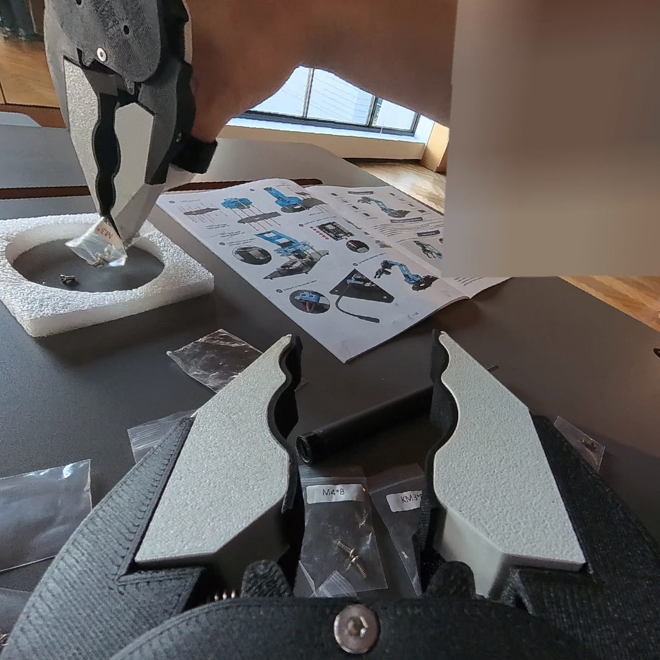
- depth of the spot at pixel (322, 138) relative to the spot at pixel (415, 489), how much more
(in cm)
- Along the optical axis, the spot at pixel (322, 138) is offset behind the spot at pixel (415, 489) by 434 centimetres.
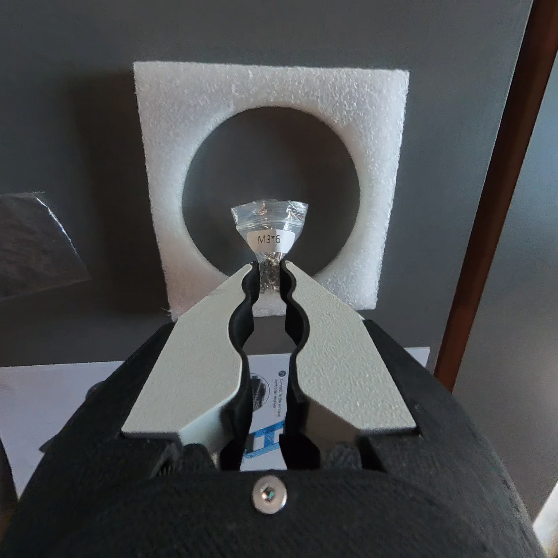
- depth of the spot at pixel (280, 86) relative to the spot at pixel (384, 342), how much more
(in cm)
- Along the optical axis, the spot at pixel (280, 86) is offset behind the spot at pixel (384, 342) by 4 centimetres.
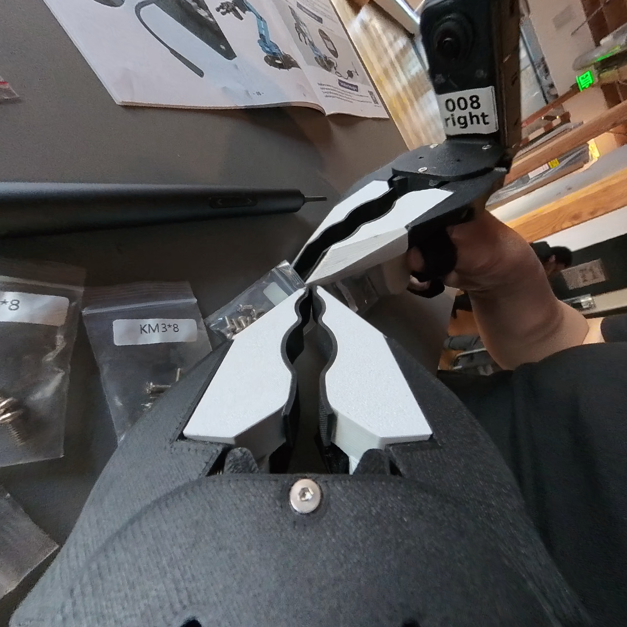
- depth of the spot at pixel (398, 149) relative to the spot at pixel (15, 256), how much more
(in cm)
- Along the optical axis, the spot at pixel (398, 149) is offset behind the spot at pixel (15, 256) by 32 centimetres.
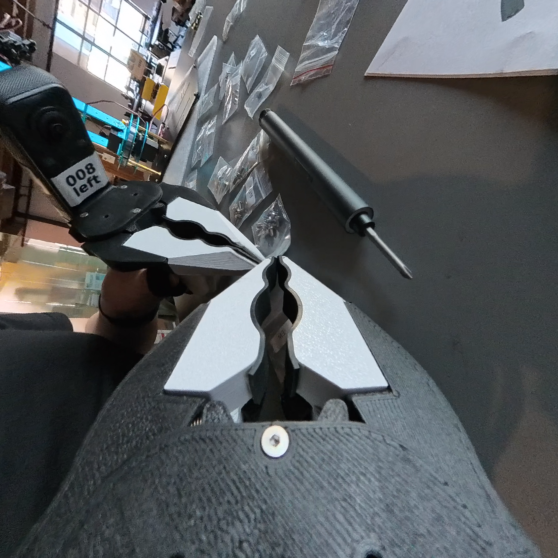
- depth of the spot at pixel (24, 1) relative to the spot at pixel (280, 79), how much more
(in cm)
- Along the optical axis, the spot at pixel (24, 1) is offset behind the spot at pixel (280, 79) by 438 centimetres.
